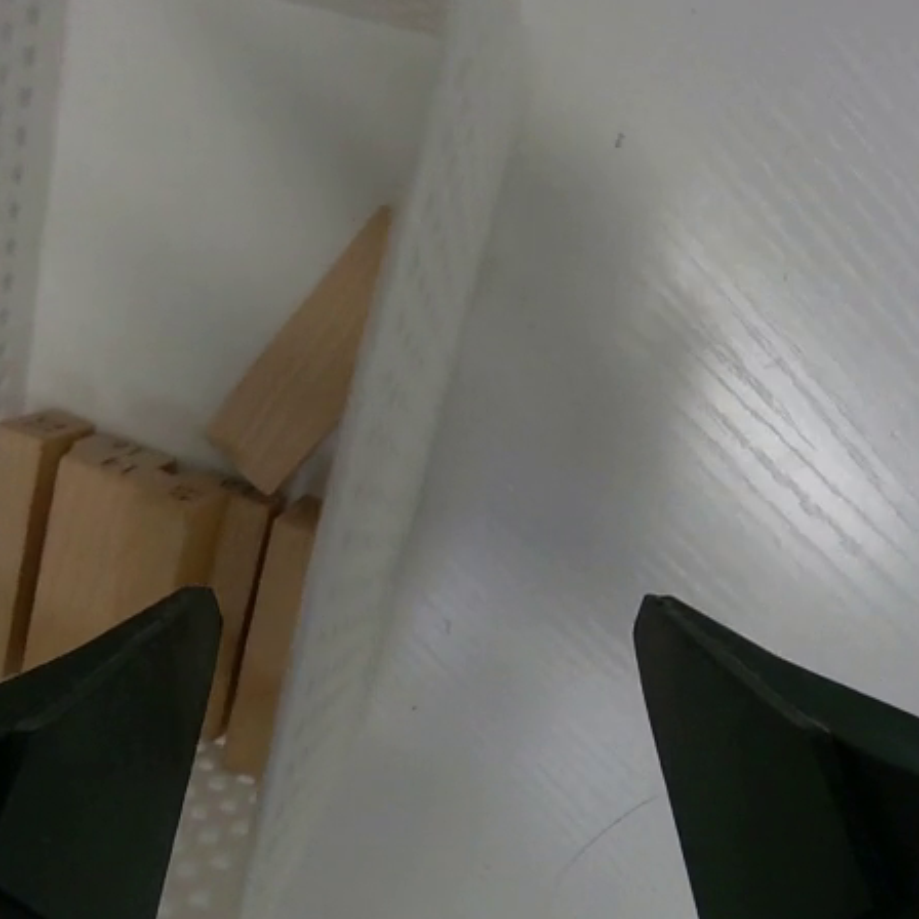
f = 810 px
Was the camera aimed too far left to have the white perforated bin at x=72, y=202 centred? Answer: no
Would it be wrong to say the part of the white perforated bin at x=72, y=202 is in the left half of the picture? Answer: no
